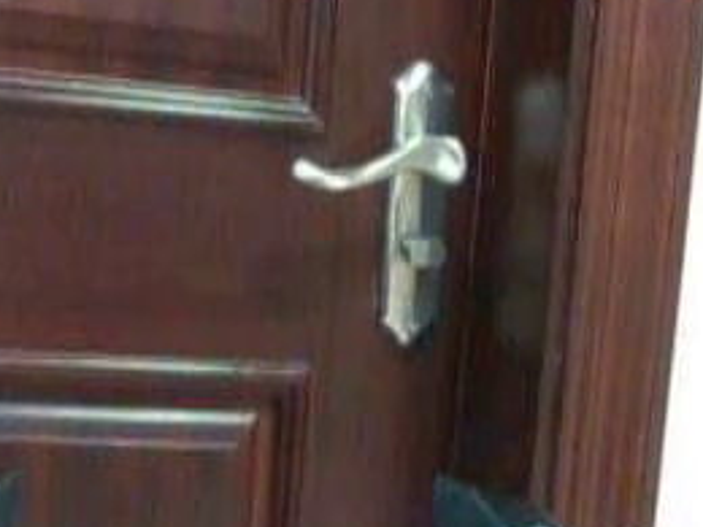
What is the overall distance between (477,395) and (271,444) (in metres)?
0.14

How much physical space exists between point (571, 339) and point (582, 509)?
7.7 cm

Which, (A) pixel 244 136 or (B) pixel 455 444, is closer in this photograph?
(A) pixel 244 136

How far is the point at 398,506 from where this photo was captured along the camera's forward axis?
0.65 m

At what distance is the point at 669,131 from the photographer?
554mm

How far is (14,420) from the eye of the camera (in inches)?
21.59

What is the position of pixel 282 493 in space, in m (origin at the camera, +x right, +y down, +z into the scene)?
(-0.050, 0.119, 0.620)

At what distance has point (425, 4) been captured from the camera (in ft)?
2.02

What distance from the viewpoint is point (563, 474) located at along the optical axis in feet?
1.85

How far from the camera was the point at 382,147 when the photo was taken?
61.8 cm

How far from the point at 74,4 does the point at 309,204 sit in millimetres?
186

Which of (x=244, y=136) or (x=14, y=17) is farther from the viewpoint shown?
(x=244, y=136)

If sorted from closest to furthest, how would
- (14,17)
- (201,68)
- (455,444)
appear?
(14,17)
(201,68)
(455,444)

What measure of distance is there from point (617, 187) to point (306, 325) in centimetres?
20.5

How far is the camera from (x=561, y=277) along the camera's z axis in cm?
56.2

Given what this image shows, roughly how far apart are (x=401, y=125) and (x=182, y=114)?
151 mm

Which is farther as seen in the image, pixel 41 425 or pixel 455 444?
pixel 455 444

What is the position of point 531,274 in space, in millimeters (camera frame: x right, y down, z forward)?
(109, 4, 584)

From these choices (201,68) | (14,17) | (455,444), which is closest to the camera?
(14,17)

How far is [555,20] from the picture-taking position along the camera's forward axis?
57.2 centimetres

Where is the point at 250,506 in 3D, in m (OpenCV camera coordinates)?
(-0.071, 0.125, 0.613)

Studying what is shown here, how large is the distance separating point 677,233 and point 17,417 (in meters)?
0.41

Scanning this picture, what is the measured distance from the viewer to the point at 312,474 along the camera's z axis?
62.6 cm
